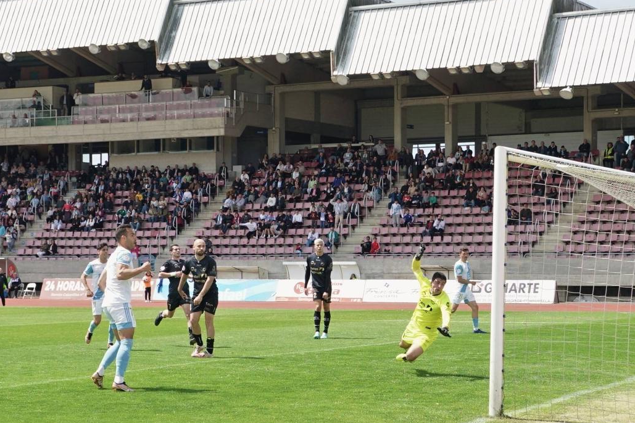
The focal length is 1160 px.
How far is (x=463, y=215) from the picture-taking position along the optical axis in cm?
4771

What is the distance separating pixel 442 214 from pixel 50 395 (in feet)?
116

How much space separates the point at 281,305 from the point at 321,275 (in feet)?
60.0

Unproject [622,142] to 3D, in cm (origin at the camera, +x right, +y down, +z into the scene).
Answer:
(1279, -291, 4972)

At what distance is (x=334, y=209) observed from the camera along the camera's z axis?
49.7 metres

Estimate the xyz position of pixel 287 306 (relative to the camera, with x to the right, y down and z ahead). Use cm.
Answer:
(-106, 336, 4096)

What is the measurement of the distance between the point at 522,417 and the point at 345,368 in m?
5.07

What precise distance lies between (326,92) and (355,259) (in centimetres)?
1612

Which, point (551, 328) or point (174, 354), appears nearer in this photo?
point (174, 354)

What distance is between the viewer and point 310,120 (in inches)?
2331

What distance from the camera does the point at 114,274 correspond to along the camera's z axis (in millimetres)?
13658

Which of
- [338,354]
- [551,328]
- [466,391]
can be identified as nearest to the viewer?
[466,391]

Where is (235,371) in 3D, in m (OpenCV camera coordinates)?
(-1.21, 2.35, 16.91)

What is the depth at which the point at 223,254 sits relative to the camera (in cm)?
4869

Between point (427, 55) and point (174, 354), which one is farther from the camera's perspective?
point (427, 55)

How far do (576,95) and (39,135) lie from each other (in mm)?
26441

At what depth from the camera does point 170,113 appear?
5645 centimetres

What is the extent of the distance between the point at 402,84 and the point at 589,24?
9540 millimetres

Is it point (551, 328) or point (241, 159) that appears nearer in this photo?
point (551, 328)

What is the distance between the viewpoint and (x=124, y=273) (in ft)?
44.4

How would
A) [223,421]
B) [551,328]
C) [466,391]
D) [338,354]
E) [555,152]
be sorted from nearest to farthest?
[223,421], [466,391], [338,354], [551,328], [555,152]

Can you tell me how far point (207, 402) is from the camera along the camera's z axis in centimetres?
1332

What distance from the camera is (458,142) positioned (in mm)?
57622
